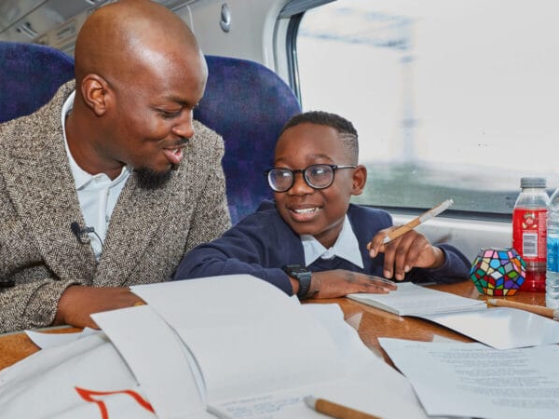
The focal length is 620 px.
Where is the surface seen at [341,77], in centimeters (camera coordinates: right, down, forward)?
(25, -52, 249)

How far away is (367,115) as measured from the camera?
2371 mm

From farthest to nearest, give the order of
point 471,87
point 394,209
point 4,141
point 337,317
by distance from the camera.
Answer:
point 394,209, point 471,87, point 4,141, point 337,317

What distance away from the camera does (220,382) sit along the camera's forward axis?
64cm

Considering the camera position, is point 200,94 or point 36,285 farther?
point 200,94

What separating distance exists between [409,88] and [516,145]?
1.55 feet

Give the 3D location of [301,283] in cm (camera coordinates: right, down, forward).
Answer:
(4, 15, 124)

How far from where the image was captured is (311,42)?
101 inches

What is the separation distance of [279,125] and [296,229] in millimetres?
609

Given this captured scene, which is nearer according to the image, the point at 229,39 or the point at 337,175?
the point at 337,175

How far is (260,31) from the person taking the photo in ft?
8.26

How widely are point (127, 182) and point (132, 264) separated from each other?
7.4 inches

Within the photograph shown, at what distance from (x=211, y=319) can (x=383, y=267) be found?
0.93 metres

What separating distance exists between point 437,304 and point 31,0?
4.37 metres

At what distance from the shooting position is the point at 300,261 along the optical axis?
156 centimetres

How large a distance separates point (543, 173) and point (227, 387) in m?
1.42

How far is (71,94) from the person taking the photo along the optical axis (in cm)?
146

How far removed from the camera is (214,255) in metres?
1.31

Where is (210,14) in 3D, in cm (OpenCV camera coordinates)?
(-31, -88, 280)

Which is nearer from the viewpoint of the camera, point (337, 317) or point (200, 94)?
point (337, 317)

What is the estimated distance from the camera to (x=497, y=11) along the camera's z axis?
185 centimetres

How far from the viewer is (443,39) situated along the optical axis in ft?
6.66

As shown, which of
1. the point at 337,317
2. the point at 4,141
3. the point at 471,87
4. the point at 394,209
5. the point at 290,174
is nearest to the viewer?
the point at 337,317
